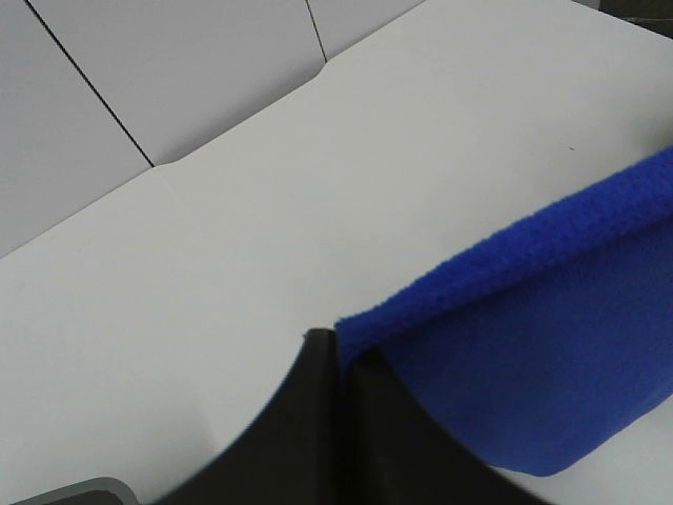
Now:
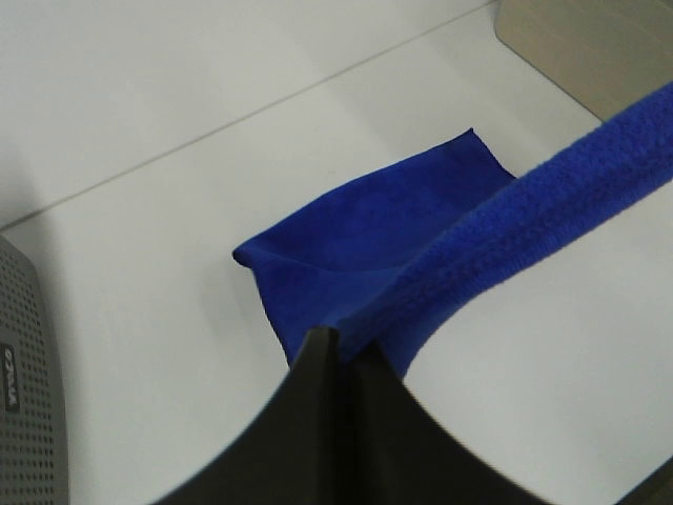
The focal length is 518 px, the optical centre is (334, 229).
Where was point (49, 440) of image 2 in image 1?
out of view
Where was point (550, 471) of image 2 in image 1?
out of view
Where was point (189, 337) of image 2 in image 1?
out of view
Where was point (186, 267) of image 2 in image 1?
out of view
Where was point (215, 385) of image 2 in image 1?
out of view
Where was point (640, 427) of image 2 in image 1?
out of view
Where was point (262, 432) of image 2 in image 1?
on the gripper
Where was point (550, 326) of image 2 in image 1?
out of view
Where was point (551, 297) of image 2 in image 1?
out of view
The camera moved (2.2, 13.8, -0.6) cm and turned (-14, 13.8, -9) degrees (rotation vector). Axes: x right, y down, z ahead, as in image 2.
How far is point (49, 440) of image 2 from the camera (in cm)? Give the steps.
Match in image 1: out of view, so can't triangulate
Depth ≈ 41.9 cm
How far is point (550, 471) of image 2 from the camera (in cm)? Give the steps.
Match in image 1: out of view, so can't triangulate
Depth ≈ 45.0 cm
